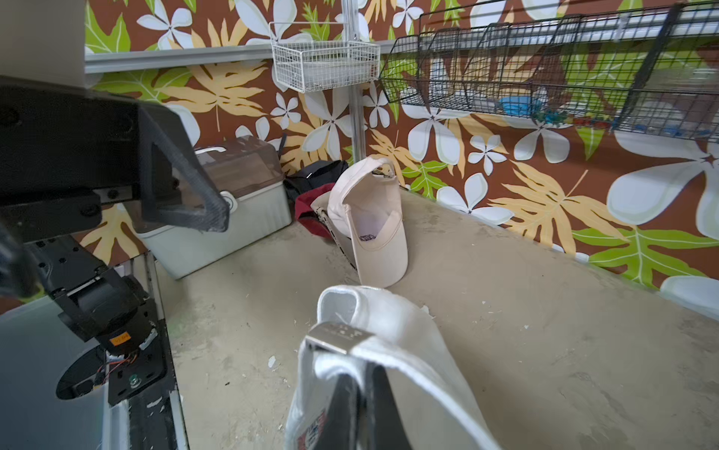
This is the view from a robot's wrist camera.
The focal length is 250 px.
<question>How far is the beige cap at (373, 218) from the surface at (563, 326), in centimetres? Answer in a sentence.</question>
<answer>I'd say 39.7 centimetres.</answer>
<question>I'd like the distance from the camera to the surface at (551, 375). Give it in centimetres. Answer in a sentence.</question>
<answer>Its depth is about 35.8 centimetres.</answer>
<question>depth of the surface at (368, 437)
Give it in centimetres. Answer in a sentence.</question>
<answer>It's roughly 6.3 centimetres from the lens.</answer>
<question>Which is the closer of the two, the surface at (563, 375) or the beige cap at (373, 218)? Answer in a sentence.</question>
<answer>It's the surface at (563, 375).</answer>
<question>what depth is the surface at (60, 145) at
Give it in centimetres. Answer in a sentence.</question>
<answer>It's roughly 12.2 centimetres from the lens.</answer>
